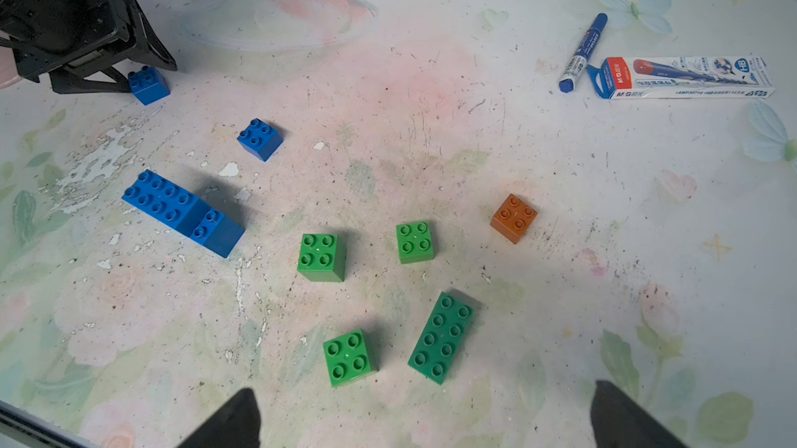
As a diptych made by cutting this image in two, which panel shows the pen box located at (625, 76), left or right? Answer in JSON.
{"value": "right"}
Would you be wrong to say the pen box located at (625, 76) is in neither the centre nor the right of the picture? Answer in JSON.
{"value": "yes"}
